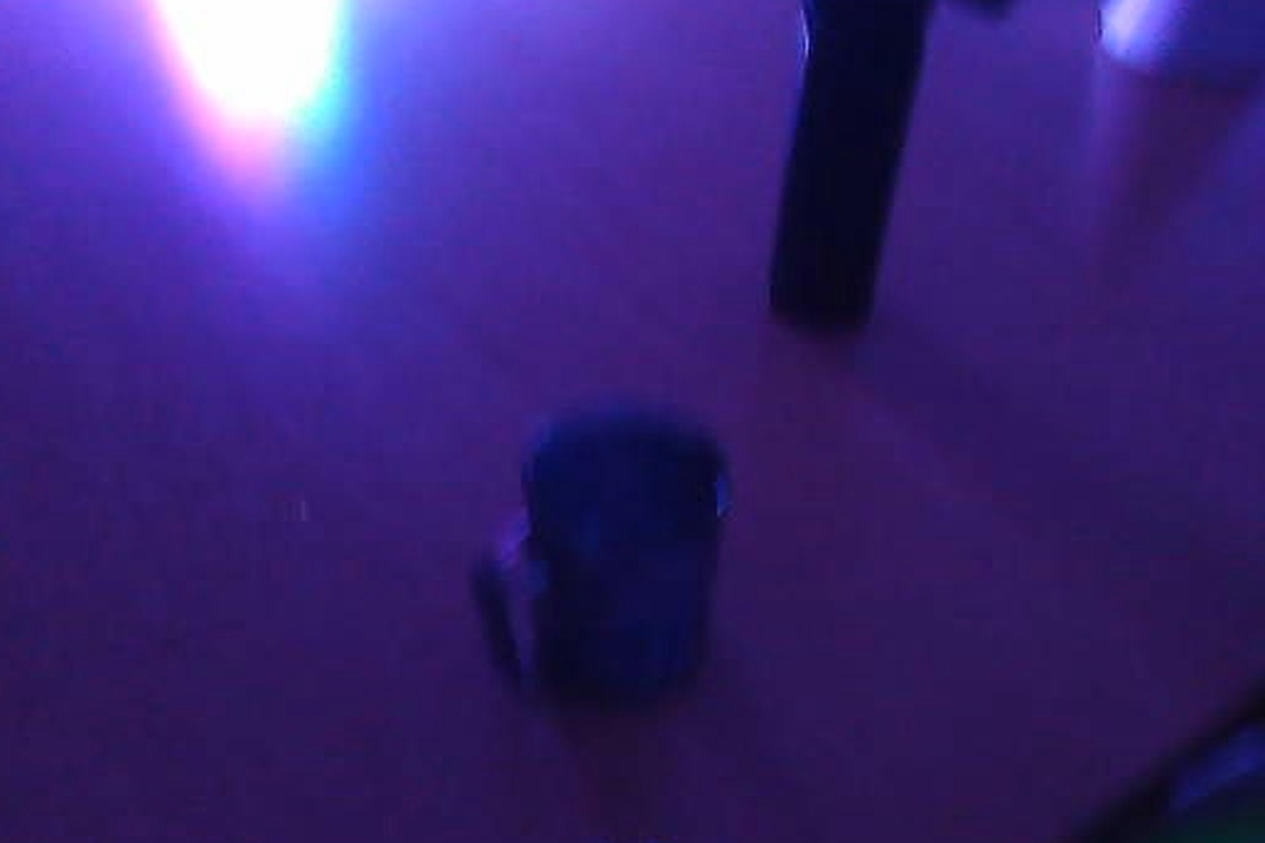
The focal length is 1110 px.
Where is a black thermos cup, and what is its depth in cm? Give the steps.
Location: (868, 11)
Endpoints: (798, 123), (902, 141)
Apparent size = √((902 - 798)² + (141 - 123)²) = 106 px
True size ≈ 5.8 cm
Distance = focal length · true size / apparent size = 1110 · 5.8 / 106 = 60.7 cm
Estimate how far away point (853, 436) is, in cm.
60.0
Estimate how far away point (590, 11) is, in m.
1.015
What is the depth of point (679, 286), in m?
0.694
